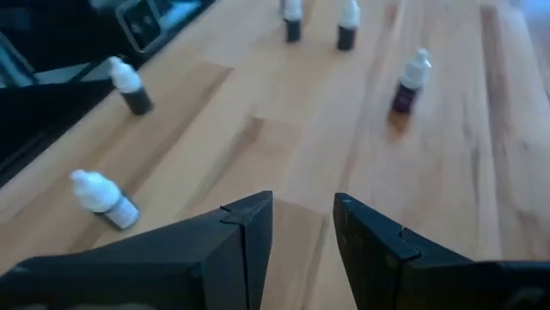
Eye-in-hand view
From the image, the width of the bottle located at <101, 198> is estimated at 1.9 cm.
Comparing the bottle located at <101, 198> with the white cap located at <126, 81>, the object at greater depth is the white cap.
